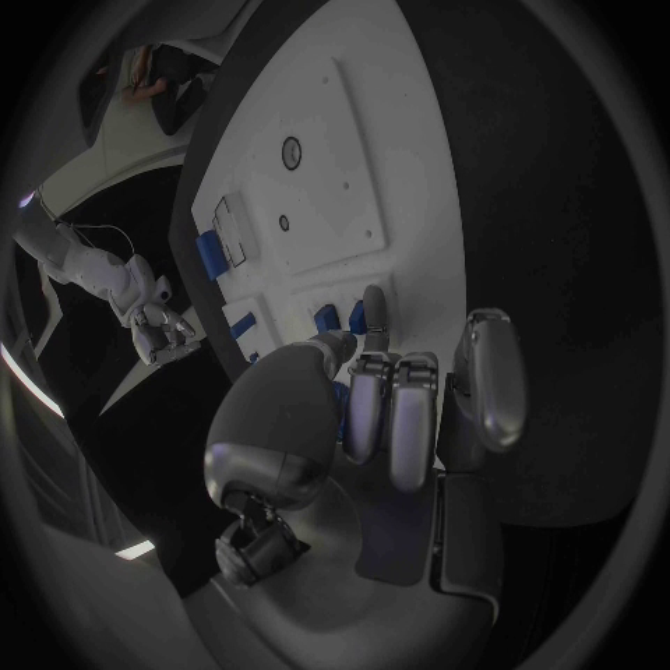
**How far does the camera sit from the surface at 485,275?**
0.105 m.

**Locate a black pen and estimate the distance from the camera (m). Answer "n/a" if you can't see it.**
n/a

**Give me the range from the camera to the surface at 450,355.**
0.141 m.

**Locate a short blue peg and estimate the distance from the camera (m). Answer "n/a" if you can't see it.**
330,318, 0.172 m

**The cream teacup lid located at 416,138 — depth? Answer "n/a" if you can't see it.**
n/a

